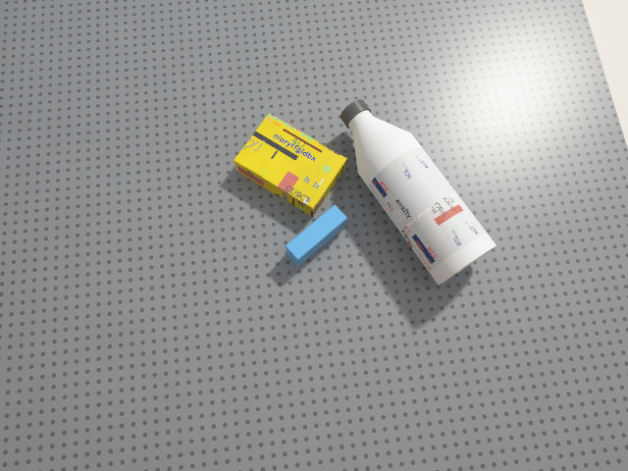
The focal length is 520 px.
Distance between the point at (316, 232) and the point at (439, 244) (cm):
12 centimeters
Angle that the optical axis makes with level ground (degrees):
74°
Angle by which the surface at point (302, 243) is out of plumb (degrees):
90°
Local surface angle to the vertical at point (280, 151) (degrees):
90°
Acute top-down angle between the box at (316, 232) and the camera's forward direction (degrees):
46°
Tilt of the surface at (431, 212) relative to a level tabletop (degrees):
17°
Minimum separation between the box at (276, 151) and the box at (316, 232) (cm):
1 centimeter
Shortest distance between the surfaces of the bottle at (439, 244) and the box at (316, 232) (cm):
4 centimeters
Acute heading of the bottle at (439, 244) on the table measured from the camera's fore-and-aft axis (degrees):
36°
